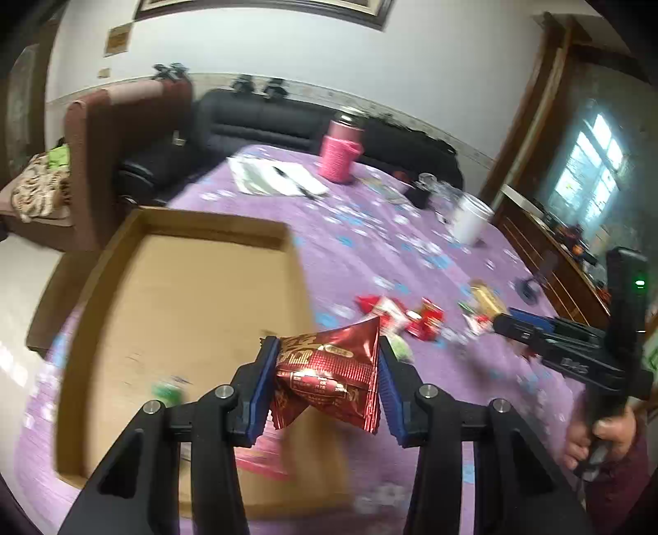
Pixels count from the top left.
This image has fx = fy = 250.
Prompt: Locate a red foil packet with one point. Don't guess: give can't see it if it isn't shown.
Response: (329,375)

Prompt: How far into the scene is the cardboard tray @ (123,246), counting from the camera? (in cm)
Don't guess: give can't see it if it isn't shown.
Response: Around 20.8 cm.

